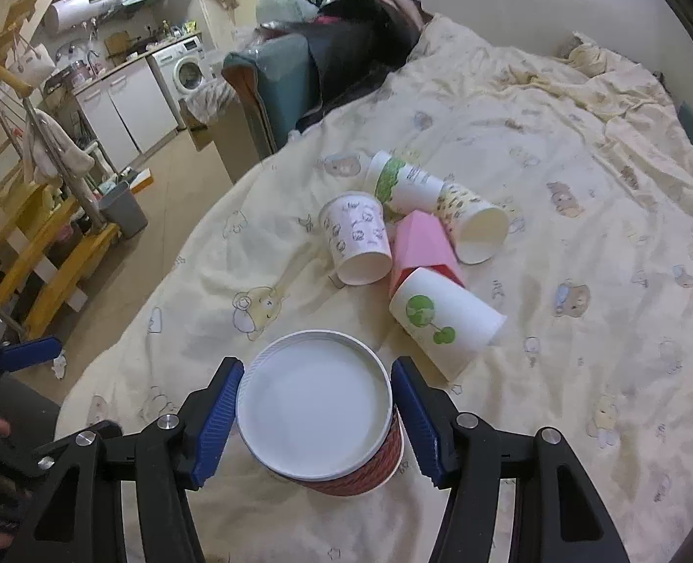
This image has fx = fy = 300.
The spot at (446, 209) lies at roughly 30.3 cm from the camera.
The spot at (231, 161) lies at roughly 88.6 cm from the camera.
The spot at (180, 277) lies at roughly 28.4 cm from the camera.
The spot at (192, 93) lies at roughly 65.8 cm from the camera.
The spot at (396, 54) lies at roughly 81.5 cm from the camera.
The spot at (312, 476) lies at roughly 8.5 cm from the camera.
